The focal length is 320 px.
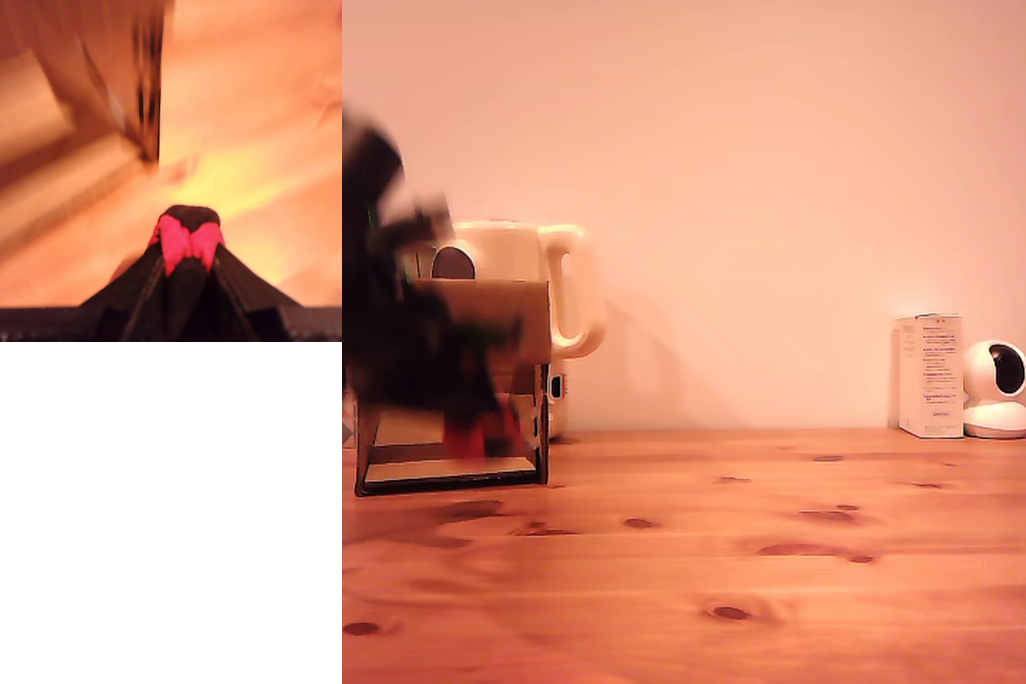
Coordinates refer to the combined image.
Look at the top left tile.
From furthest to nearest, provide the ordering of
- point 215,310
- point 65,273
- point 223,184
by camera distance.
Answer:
1. point 223,184
2. point 65,273
3. point 215,310

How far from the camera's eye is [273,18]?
31.3 cm

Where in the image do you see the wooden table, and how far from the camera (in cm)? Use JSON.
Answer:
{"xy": [285, 127], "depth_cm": 24.0}

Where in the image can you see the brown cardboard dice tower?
[107, 79]

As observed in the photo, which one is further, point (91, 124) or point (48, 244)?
point (91, 124)

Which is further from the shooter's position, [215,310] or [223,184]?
[223,184]

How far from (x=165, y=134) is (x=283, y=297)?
6.48 inches

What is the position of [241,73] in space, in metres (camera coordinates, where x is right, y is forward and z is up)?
(0.059, 0.269, 0.081)

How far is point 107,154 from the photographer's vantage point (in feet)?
0.702

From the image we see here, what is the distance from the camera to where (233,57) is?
27.9 cm

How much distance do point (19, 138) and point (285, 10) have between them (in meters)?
0.277

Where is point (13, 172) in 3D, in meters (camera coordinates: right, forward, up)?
(-0.097, 0.199, -0.001)

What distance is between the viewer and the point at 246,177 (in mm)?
215

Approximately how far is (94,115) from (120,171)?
0.140 feet

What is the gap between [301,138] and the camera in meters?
0.236

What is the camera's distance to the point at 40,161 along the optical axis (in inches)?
8.04

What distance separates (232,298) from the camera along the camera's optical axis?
0.267 feet

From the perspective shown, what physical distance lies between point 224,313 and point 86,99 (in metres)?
0.172

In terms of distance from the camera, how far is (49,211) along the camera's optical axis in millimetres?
194
